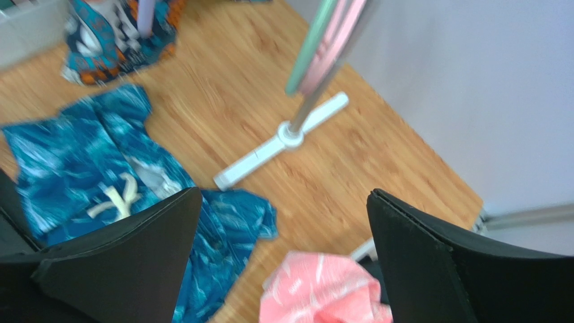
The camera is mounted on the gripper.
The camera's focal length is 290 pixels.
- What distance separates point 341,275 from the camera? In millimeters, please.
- ~435 mm
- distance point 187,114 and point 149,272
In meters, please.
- ~0.522 m
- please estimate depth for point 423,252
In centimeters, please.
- ~8.7 cm
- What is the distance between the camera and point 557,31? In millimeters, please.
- ~453 mm
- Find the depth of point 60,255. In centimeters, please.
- ~6.4 cm
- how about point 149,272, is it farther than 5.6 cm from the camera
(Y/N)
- Y
